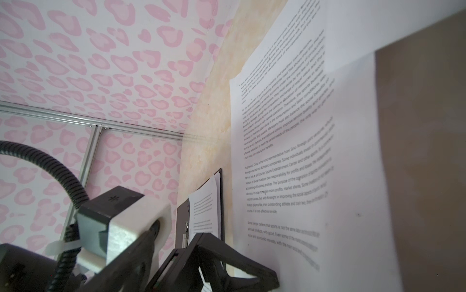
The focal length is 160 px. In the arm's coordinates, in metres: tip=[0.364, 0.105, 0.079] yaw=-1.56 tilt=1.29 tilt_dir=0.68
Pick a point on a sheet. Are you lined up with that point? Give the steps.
Sheet: pixel (313, 226)
Spot straight below the gripper: (312, 234)
Gap right in the image ~ 0.001 m
Gap up in the image ~ 0.005 m
Image right, in the arm's axes = (cos(yaw), sin(yaw)) = (cos(-1.56), sin(-1.56)) = (0.011, -1.000)
Image up, in the arm's axes = (-sin(yaw), cos(yaw)) = (1.000, 0.011)
Move = gap right * image right + gap up * image up = 0.001 * (0.011, -1.000) + 0.005 * (1.000, 0.011) = (0.005, -0.001) m
New position = tip + move = (0.364, 0.105) + (0.005, -0.001) = (0.369, 0.104) m
Length of the move = sqrt(0.005**2 + (-0.001)**2) = 0.005 m
Lined up (within 0.02 m)? 0.005 < 0.02, so yes
